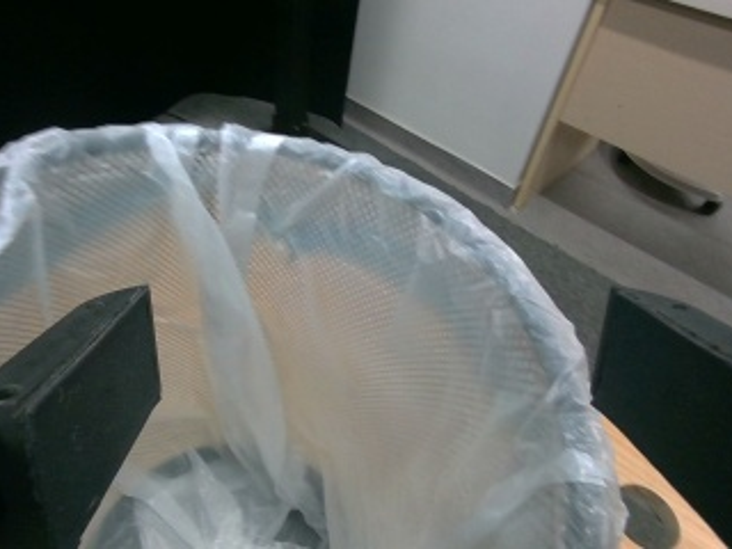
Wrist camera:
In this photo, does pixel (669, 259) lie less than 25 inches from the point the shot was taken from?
Nope
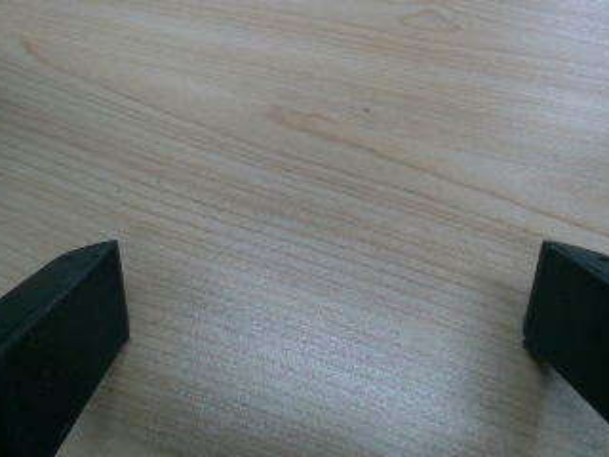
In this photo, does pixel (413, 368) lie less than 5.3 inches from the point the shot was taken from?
Yep
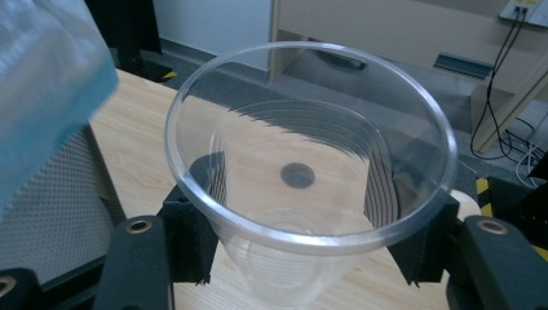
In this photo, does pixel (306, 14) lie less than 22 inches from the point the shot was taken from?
Nope
